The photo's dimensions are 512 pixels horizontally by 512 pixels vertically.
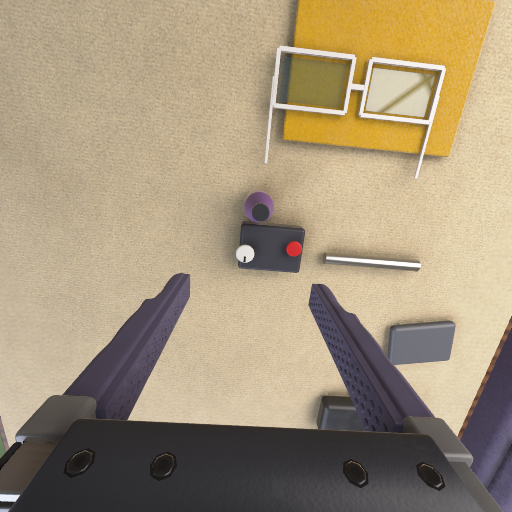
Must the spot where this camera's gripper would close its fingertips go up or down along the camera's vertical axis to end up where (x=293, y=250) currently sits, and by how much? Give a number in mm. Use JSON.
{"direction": "up", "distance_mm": 36}

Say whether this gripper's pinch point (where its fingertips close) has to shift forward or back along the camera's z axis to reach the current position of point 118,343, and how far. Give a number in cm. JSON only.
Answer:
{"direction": "back", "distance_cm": 7.5}

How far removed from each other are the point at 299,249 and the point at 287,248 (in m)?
0.027

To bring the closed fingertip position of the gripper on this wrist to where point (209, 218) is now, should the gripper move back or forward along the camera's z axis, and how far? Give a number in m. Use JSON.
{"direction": "forward", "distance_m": 0.431}

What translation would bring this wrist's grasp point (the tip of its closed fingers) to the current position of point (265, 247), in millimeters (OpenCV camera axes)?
(26, -43, 403)

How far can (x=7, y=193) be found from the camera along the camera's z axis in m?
0.570

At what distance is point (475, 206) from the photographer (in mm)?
602

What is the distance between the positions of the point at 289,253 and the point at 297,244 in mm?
27

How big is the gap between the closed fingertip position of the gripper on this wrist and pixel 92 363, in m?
0.100

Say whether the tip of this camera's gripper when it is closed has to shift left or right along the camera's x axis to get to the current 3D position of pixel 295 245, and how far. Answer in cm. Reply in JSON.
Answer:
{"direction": "right", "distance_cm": 9.3}

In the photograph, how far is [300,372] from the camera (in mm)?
740

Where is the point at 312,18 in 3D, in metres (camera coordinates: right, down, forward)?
(0.108, -0.455, 0.470)

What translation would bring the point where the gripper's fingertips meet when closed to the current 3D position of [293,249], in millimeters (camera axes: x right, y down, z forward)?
(88, -38, 390)

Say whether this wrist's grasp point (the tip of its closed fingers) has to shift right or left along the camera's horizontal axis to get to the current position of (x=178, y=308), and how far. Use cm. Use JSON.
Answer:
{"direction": "left", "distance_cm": 4.0}

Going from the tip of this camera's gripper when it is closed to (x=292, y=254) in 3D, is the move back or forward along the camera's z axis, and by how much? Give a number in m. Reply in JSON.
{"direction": "forward", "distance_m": 0.393}

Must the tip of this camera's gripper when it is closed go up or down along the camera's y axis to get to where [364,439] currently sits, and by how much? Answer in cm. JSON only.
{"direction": "down", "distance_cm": 1.8}

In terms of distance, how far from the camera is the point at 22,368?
0.714 m

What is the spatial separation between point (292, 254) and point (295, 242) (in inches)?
1.13

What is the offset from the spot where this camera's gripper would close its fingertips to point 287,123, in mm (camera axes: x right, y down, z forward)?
(71, -305, 356)

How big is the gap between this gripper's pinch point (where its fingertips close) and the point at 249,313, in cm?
52.8
